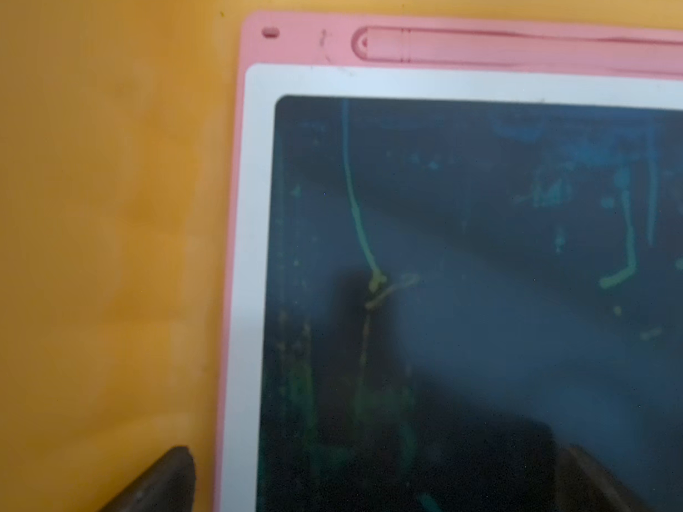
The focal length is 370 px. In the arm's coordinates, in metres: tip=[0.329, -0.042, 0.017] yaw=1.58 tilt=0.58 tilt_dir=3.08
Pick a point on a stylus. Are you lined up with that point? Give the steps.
Stylus: at (559, 50)
Going straight down, the gripper lands at: (377, 469)
Error right in the picture ≈ 0.054 m
Error up in the picture ≈ 0.109 m
Picture right, in the arm's axes = (cos(yaw), sin(yaw)) = (cos(1.58), sin(1.58)) = (-0.009, 1.000)
Picture up, in the arm's axes = (-sin(yaw), cos(yaw)) = (-1.000, -0.009)
Move = error right * picture right + error up * picture up = 0.054 * (-0.009, 1.000) + 0.109 * (-1.000, -0.009) = (-0.109, 0.053) m
New position = tip + move = (0.329, -0.042) + (-0.109, 0.053) = (0.220, 0.011) m
Distance to move = sqrt((-0.109)^2 + 0.053^2) = 0.121 m
Lined up (within 0.02 m)? 0.121 >= 0.02, so no
